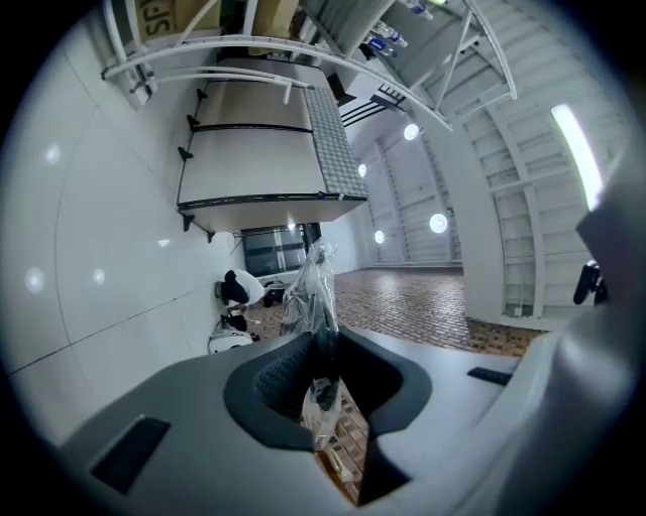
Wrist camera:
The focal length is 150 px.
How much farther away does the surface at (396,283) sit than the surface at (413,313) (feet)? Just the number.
5.3
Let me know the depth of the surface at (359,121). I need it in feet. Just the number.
13.4
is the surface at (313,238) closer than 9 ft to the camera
no
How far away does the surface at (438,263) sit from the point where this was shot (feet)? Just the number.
13.4
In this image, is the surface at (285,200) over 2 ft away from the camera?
yes
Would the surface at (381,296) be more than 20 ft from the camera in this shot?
no
